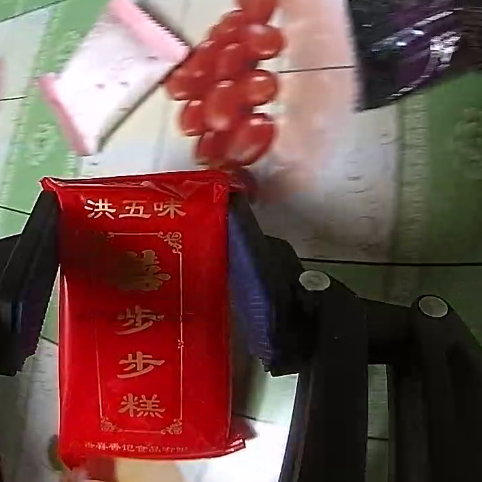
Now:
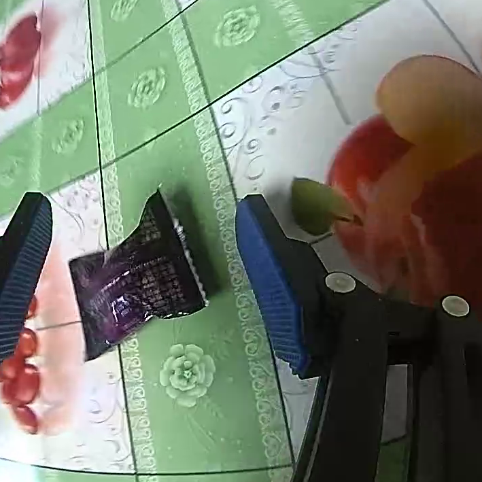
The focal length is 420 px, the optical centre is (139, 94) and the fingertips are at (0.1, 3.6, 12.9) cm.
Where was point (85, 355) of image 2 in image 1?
[358, 105]
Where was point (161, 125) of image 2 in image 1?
out of view
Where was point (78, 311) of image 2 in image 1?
[353, 54]
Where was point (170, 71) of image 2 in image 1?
out of view
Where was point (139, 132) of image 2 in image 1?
out of view
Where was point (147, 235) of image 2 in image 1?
out of view
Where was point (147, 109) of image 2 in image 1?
out of view
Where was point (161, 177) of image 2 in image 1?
out of view
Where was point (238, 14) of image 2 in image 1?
out of view
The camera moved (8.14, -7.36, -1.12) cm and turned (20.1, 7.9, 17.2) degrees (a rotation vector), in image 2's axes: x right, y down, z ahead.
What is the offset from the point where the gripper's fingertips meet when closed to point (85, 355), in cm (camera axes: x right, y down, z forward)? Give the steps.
In image 1: (358, 105)
Lens distortion: too large to triangulate
Estimated depth ≈ 14.3 cm
Right of the camera ≈ -2.1 cm
Down from the camera ≈ 10.5 cm
From the fingertips = (right, down, depth) - fingertips = (-2.1, 10.5, 14.3) - (0.1, 3.6, 12.9) = (-2.2, 6.9, 1.4) cm
Between the fingers? no
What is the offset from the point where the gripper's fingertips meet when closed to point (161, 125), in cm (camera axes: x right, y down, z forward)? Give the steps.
In image 1: out of view, so can't triangulate
Estimated depth ≈ 17.8 cm
Right of the camera = (x - centre x) × depth / focal length = (161 - 139) × 17.8 / 420 = 0.9 cm
Down from the camera = (y - centre y) × depth / focal length = (125 - 94) × 17.8 / 420 = 1.3 cm
From the fingertips = (right, down, depth) - fingertips = (0.9, 1.3, 17.8) - (0.1, 3.6, 12.9) = (0.8, -2.3, 4.9) cm
Between the fingers? no
